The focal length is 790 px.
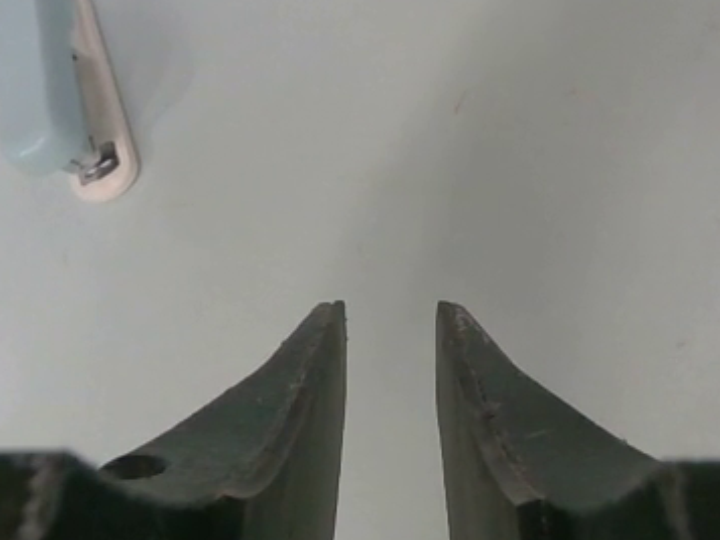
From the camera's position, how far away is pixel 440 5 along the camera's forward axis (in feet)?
0.975

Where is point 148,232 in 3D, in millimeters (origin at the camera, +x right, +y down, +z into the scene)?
(-87, -16, 327)

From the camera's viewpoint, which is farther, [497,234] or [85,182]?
[85,182]

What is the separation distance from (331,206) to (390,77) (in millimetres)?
54

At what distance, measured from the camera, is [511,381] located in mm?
102

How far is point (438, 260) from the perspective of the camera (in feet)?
0.922

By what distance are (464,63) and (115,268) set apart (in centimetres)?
16.4

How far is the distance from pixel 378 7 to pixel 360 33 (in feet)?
0.041

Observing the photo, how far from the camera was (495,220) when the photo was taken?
0.906ft

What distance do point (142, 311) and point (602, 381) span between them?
7.09 inches

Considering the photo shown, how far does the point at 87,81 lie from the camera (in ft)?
1.107

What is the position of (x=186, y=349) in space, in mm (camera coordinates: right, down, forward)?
(-67, 31, 312)

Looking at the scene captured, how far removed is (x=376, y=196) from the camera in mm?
294

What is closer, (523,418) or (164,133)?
(523,418)

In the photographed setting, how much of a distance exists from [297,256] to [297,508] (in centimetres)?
22.4

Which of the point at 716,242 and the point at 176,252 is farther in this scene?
the point at 176,252

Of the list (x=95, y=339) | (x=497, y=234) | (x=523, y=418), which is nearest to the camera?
(x=523, y=418)

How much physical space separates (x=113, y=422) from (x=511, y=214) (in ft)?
0.576

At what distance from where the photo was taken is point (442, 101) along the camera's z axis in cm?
29.0

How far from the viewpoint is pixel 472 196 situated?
0.280m

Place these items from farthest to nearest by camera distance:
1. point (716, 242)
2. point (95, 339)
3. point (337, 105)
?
point (95, 339), point (337, 105), point (716, 242)

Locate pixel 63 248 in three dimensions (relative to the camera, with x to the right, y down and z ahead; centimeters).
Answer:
(-12.6, -0.9, 34.2)

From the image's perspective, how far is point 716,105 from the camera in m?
0.255
